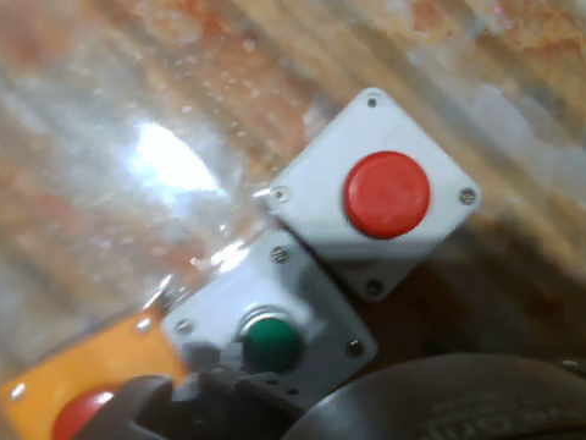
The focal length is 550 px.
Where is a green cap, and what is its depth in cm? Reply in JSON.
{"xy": [269, 342], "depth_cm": 23.0}
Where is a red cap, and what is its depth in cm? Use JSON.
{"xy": [386, 193], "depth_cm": 22.0}
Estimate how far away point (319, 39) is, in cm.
31.1
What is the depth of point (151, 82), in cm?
30.8
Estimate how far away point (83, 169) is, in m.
0.31
